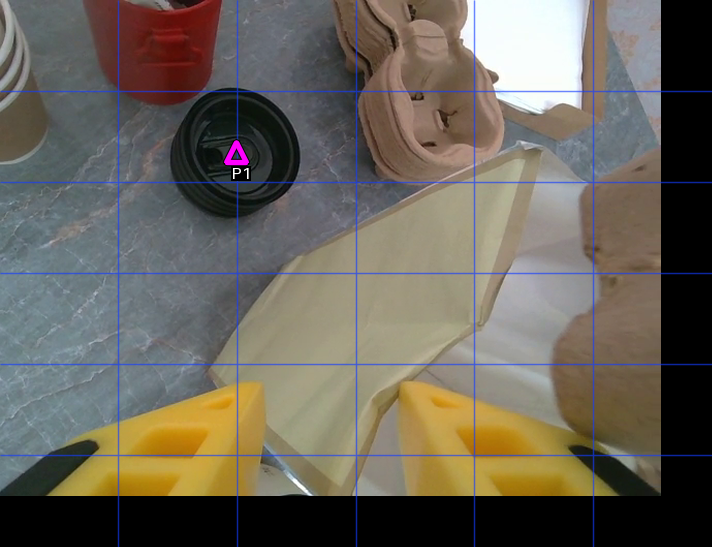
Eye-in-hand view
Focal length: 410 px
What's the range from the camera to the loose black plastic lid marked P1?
About 31.1 cm.

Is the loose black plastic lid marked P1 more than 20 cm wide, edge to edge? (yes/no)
No.

